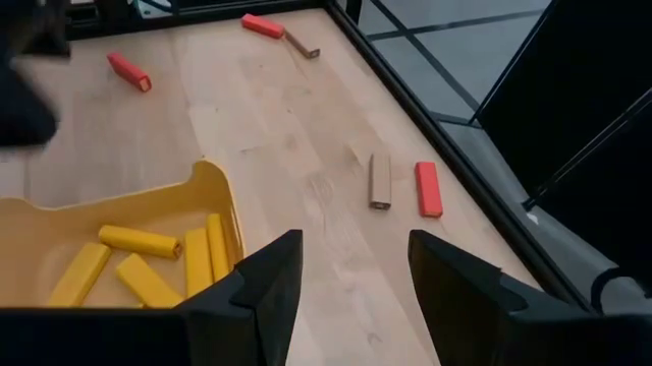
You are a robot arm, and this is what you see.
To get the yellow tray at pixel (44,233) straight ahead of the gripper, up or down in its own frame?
Down.
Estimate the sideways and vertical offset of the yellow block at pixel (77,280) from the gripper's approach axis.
23.9 cm to the left and 13.1 cm down.
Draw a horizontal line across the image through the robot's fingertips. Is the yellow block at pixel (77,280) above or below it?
Below.
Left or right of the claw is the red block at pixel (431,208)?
Right.
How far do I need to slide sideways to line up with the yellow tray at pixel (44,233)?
27.6 cm to the left.
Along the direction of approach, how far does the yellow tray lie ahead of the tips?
17.3 cm.
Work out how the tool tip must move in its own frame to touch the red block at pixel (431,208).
11.1 cm to the right, 10.7 cm down and 25.5 cm forward.
